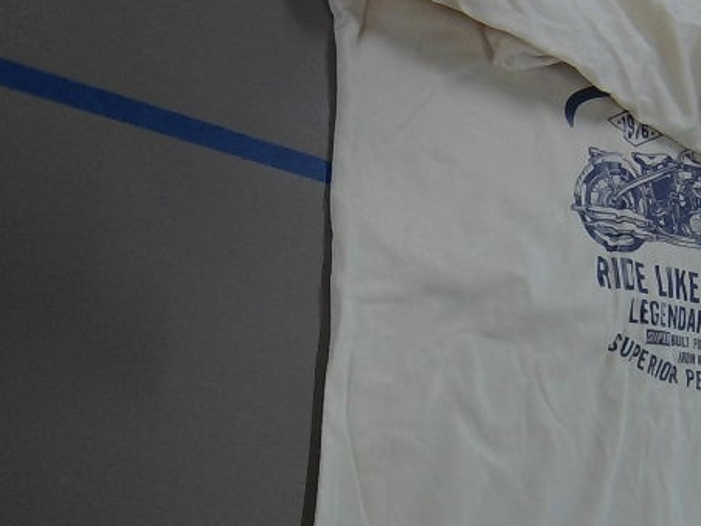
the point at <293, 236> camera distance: 11.7 in
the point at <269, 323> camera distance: 11.2 in
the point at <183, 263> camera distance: 10.8 in
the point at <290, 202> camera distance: 11.8 in
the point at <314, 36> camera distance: 12.6 in
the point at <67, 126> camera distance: 10.6 in
